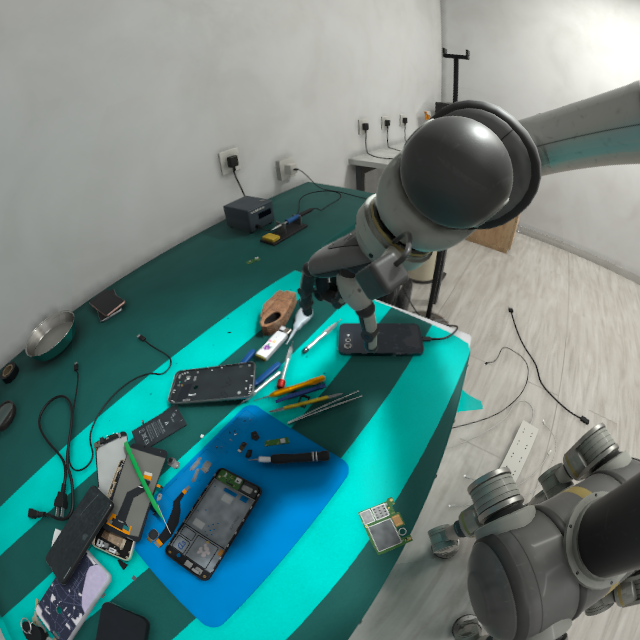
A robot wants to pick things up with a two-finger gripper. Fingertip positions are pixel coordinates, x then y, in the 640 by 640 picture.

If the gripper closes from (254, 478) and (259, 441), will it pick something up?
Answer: No

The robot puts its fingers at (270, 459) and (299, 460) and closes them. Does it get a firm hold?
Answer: No

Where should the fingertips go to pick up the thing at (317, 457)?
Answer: [[294, 449], [294, 471]]

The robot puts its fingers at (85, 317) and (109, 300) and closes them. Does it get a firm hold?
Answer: No

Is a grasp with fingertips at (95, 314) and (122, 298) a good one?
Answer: Yes

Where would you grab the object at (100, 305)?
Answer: [[95, 315], [120, 296]]

